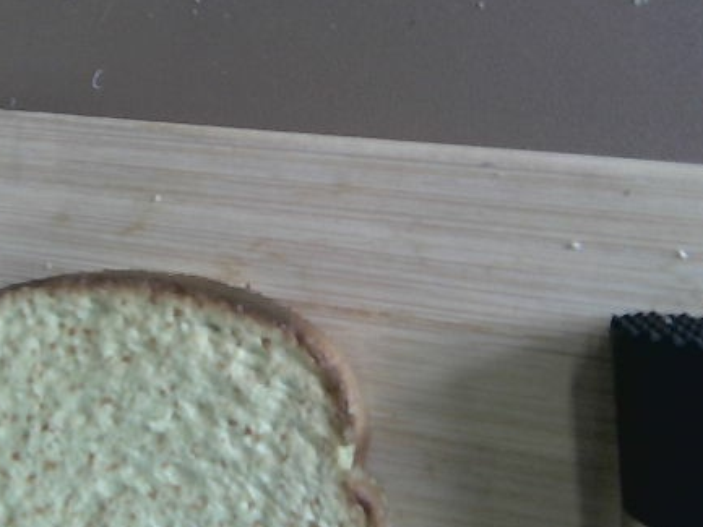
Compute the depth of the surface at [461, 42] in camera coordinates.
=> around 17.9 centimetres
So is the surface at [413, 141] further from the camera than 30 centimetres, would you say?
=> no
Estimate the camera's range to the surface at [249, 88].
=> around 18.7 centimetres
